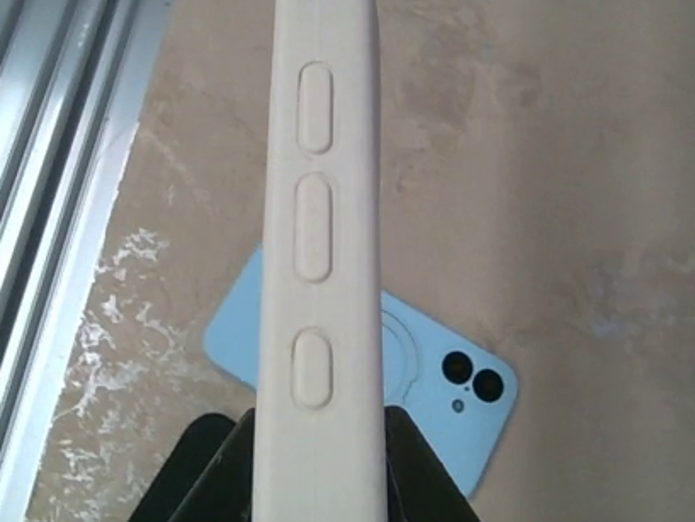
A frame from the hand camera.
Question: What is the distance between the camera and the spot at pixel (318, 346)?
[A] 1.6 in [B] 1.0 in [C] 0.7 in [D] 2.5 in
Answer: D

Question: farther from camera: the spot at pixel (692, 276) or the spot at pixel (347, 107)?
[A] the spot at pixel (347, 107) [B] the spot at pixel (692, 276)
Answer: B

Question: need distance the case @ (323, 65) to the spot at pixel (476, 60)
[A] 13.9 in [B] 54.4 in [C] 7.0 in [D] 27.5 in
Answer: A

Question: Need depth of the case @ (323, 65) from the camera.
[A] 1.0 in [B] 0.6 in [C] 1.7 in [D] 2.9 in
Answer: D

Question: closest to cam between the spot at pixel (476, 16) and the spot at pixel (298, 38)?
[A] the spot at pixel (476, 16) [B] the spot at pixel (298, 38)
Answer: B

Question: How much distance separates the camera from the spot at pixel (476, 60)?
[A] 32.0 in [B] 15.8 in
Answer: B

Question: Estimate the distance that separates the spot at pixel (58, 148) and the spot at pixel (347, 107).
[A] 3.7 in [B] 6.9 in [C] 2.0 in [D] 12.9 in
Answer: D

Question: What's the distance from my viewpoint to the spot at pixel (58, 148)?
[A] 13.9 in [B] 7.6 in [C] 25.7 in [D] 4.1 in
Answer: A

